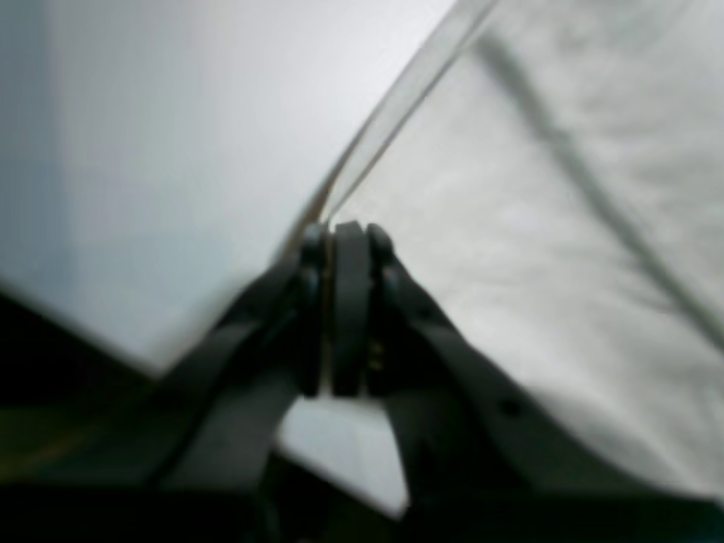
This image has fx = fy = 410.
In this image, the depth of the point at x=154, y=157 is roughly 142 mm.
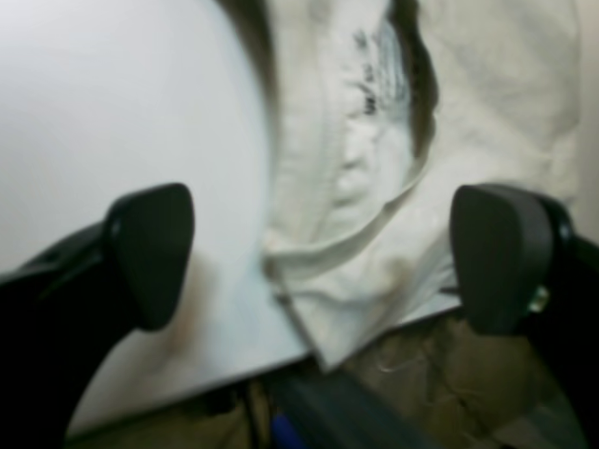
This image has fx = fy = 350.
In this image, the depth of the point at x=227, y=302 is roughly 167 mm.
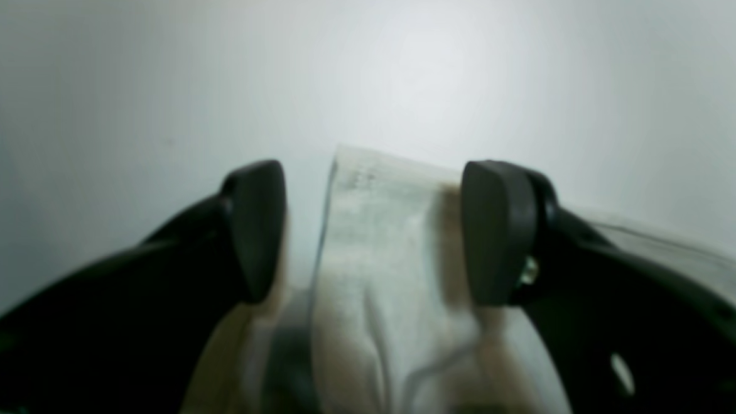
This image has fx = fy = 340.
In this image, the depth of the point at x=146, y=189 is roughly 151 mm.
